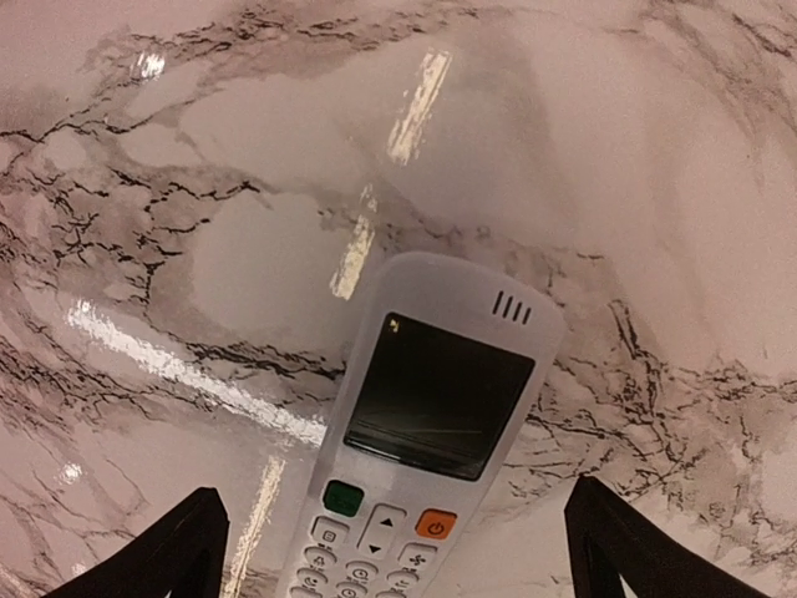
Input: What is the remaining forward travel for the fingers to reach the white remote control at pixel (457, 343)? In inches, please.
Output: 0.7
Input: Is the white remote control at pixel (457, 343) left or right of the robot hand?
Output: right
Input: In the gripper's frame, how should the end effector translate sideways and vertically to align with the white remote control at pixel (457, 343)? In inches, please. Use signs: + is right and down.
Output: (0.5, -1.4)
